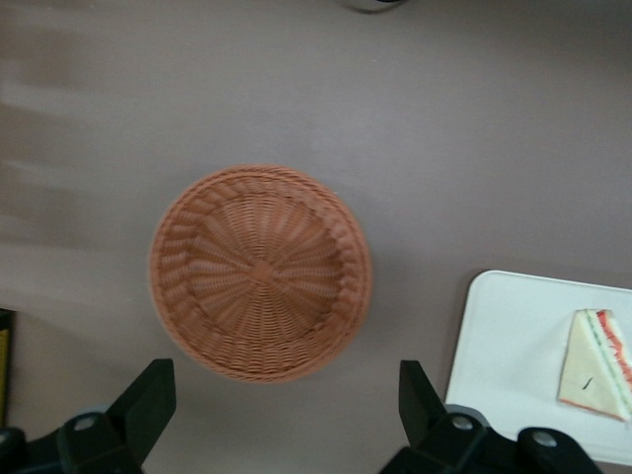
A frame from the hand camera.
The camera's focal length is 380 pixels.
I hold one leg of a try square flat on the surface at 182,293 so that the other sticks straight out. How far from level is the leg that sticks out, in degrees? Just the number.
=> 38
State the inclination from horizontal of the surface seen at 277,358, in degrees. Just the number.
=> 52
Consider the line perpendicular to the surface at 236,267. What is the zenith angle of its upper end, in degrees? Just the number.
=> 3
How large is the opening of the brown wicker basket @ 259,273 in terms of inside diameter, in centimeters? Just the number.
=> 26.5
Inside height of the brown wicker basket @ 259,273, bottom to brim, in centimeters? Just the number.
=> 4.8
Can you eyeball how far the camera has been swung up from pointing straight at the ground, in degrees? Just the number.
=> 8
